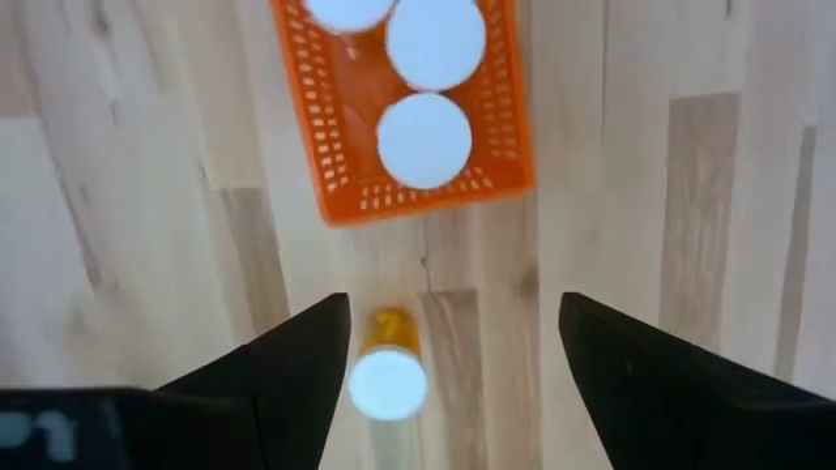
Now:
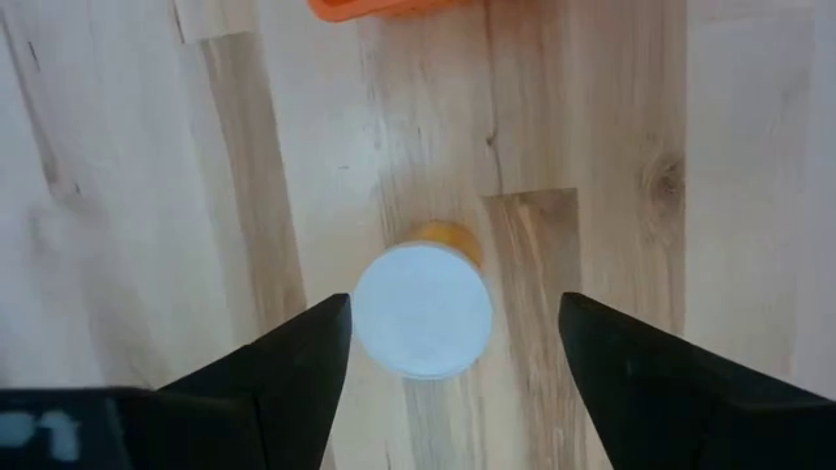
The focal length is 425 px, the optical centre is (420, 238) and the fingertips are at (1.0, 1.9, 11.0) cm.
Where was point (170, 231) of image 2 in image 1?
[192, 313]
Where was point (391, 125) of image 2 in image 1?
[358, 250]
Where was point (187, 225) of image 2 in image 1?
[206, 308]
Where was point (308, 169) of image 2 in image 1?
[301, 276]
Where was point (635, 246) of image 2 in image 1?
[511, 322]
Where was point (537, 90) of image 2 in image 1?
[452, 231]
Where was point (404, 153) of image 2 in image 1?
[367, 267]
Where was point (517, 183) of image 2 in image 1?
[440, 286]
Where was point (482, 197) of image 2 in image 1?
[418, 294]
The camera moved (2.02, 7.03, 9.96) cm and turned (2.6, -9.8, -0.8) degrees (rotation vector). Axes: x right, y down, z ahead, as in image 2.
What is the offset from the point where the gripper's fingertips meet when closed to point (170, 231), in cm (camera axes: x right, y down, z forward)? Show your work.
Same point in image 1: (192, 313)
Lens distortion: small
Without the rotation = (192, 313) rotated by (-2.6, 9.8, 0.8) degrees = (276, 324)
Parallax in x = 276 - 170 = 106 px
Pixels from centre = 276 - 420 = -144 px
Depth = (focal length * move right - pixels from centre * move ahead) / parallax = (425 * 2.02 - (-144) * 9.96) / 106 = (858.5 - (-1434.24)) / 106 = 2292.74 / 106 = 21.6 cm
Right of the camera: about -12.9 cm
Down from the camera: about -0.4 cm
From the fingertips = (right, down, depth) - fingertips = (-12.9, -0.4, 21.6) - (1.0, 1.9, 11.0) = (-13.9, -2.3, 10.6) cm
Would the fingertips close on that exact spot? no
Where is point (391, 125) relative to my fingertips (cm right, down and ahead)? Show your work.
Same point in image 1: (358, 250)
Lens distortion: small
Without the rotation = (358, 250) rotated by (-2.6, 9.8, 0.8) degrees = (431, 269)
Parallax in y = 269 - 125 = 144 px
Pixels from centre = 269 - 238 = 31 px
Depth = (focal length * move down - pixels from centre * move ahead) / parallax = (425 * 7.03 - 31 * 9.96) / 144 = (2987.75 - 308.76) / 144 = 2678.99 / 144 = 18.6 cm
Right of the camera = (x - centre x) * depth / focal length = (391 - 420) * 18.6 / 425 = -1.3 cm
Down from the camera = (y - centre y) * depth / focal length = (125 - 238) * 18.6 / 425 = -4.9 cm
From the fingertips = (right, down, depth) - fingertips = (-1.3, -4.9, 18.6) - (1.0, 1.9, 11.0) = (-2.3, -6.8, 7.6) cm
Would the fingertips close on that exact spot? no
